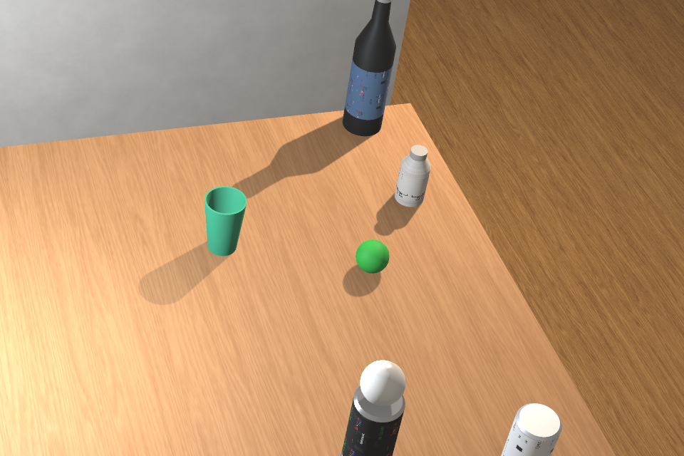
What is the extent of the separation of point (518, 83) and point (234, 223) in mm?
2176

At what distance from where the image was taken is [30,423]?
1.69 metres

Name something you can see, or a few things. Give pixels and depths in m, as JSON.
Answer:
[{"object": "can", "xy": [372, 427], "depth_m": 1.479}, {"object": "cup", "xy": [224, 219], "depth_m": 1.913}]

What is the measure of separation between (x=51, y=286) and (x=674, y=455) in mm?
1663

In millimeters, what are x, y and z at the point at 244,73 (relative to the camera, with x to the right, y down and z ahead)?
(-191, -301, 2314)

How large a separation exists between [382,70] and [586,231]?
56.57 inches

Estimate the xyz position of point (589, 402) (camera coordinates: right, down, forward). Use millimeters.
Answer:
(617, 434, 2952)

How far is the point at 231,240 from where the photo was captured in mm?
1961

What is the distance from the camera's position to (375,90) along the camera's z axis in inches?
86.30

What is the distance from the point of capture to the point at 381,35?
2127 mm

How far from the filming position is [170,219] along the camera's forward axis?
2033 millimetres

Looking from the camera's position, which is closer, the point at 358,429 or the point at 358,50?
the point at 358,429

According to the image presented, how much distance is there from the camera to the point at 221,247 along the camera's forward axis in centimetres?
196.7

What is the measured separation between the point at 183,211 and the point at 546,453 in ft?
2.51

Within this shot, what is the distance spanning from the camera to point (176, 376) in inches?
70.34

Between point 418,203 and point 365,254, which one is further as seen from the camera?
point 418,203

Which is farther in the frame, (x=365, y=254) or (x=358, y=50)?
(x=358, y=50)

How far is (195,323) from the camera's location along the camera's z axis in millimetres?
1869
